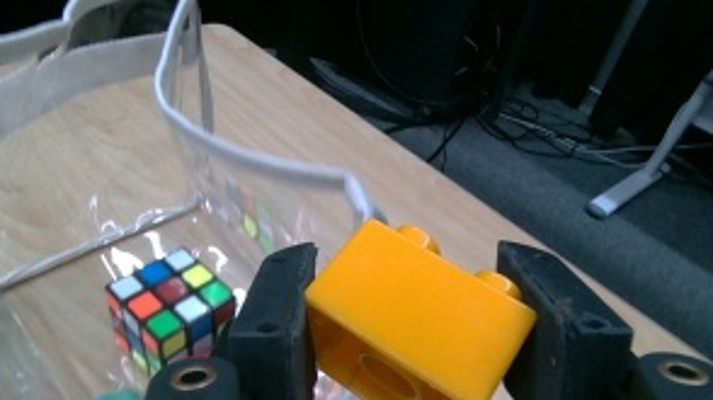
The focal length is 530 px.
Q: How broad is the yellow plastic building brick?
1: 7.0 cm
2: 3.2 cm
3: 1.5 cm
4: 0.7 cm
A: 2: 3.2 cm
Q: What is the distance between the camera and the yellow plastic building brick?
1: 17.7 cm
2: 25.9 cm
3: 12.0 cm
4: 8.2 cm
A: 4: 8.2 cm
